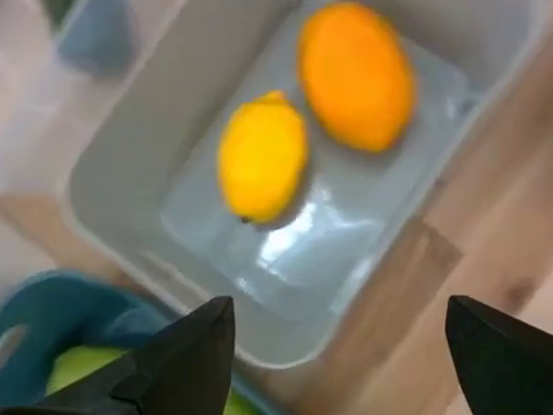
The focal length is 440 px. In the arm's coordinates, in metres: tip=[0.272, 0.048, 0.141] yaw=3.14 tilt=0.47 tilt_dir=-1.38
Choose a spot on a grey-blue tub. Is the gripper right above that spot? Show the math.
Grey-blue tub: pixel (134, 143)
Where the gripper would land: (343, 302)
Offset right in the image: about -0.104 m
Offset up in the image: about 0.081 m
Image right, in the arm's axes = (cos(yaw), sin(yaw)) = (cos(3.14), sin(3.14)) = (-1.000, 0.002)
Image up, in the arm's axes = (-sin(yaw), cos(yaw)) = (-0.002, -1.000)
Move = offset right * image right + offset up * image up = -0.104 * (-1.000, 0.002) + 0.081 * (-0.002, -1.000) = (0.104, -0.081) m
Goal = tip + move = (0.272, 0.048) + (0.104, -0.081) = (0.376, -0.033) m
Length of the move = sqrt(0.104^2 + (-0.081)^2) = 0.132 m
Lined up (within 0.02 m)? 0.132 >= 0.02, so no
